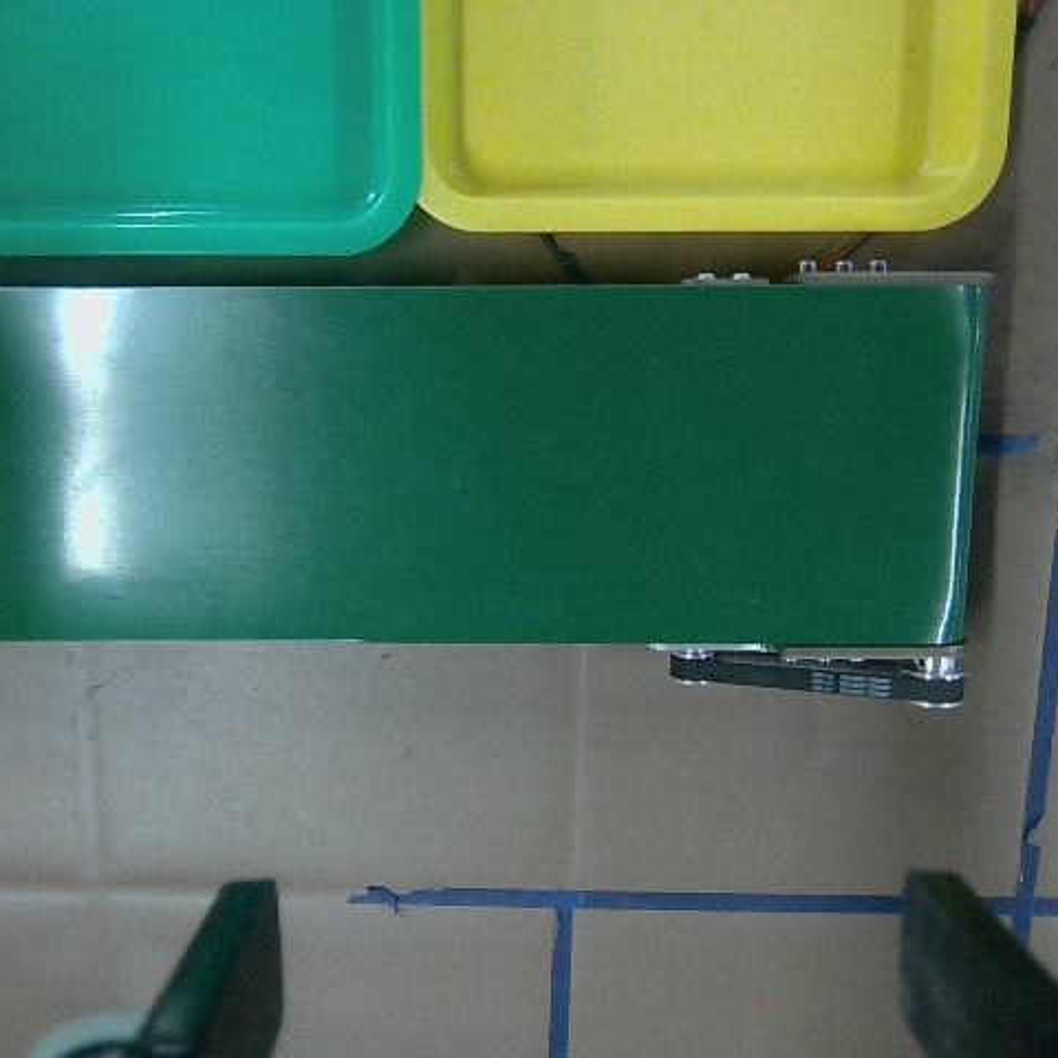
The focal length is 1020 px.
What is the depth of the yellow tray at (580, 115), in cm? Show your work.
Actual size ≈ 25.1 cm
Edge pixels: (426, 115), (1006, 115)
Apparent size = 1006 - 426 = 580 px
Depth = focal length × actual size / apparent size = 1020 × 25.1 / 580 = 44.1 cm
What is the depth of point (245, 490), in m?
0.423
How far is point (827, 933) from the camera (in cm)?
53.3
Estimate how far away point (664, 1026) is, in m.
0.543
